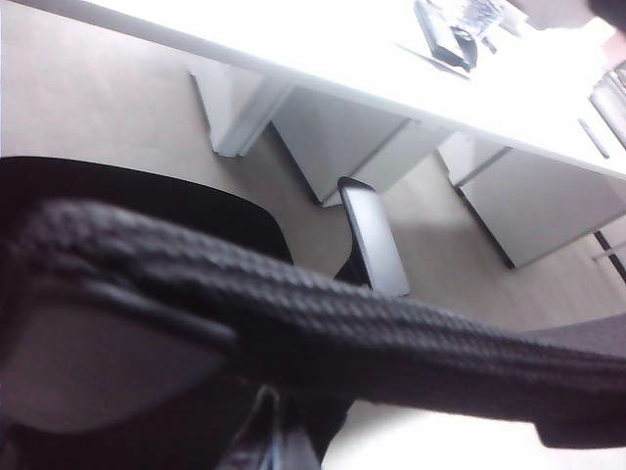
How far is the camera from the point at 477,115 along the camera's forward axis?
935 mm

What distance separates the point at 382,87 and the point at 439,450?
49.30 inches

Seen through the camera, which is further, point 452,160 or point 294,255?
point 452,160

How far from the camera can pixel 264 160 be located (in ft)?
5.58

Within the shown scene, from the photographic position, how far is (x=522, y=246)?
8.288ft

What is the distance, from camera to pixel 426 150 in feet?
5.76

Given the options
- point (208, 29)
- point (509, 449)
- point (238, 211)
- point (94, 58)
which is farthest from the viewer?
point (509, 449)

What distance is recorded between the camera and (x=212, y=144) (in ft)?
5.15

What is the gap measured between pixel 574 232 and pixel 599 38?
37.99 inches

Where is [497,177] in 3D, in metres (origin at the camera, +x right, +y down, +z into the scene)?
(1.019, -0.338, 2.577)

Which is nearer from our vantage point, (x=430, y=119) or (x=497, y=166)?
(x=430, y=119)

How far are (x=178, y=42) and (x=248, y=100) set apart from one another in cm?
93.6

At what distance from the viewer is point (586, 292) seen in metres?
3.11

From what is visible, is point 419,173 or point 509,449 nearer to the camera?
point 509,449

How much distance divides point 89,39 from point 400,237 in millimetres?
1440

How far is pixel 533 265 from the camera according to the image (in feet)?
9.21

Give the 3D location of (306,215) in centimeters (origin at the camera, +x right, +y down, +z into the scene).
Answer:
(-5.6, -7.7, 168.2)

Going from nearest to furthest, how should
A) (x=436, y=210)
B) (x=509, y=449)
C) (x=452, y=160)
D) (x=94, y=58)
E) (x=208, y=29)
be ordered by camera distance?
(x=208, y=29)
(x=94, y=58)
(x=509, y=449)
(x=436, y=210)
(x=452, y=160)

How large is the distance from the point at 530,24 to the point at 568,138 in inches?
30.43

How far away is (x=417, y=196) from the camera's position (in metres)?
2.38

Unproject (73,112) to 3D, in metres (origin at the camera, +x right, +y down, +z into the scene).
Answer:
(-0.724, -0.363, 1.308)

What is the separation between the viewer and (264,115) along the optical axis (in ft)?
4.84

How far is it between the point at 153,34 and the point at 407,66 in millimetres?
515
